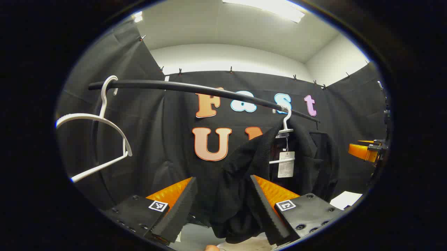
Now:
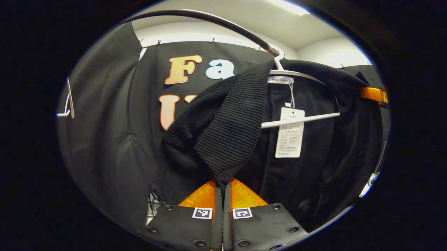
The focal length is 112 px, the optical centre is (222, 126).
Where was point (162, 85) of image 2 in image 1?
[194, 118]
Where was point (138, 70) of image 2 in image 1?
[166, 101]
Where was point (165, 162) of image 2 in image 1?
[225, 185]
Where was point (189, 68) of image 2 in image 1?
[215, 101]
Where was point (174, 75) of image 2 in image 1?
[203, 109]
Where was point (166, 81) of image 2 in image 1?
[197, 115]
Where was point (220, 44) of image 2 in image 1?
[239, 74]
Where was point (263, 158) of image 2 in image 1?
[274, 180]
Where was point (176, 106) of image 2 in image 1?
[208, 137]
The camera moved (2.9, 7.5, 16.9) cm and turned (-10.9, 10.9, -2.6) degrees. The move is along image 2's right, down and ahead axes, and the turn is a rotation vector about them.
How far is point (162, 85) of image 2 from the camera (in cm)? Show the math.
Match in image 1: (194, 118)
Lens distortion: too large to triangulate
Depth ≈ 70.4 cm
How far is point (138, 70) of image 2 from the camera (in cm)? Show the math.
Match in image 1: (166, 101)
Lens distortion: too large to triangulate
Depth ≈ 64.5 cm
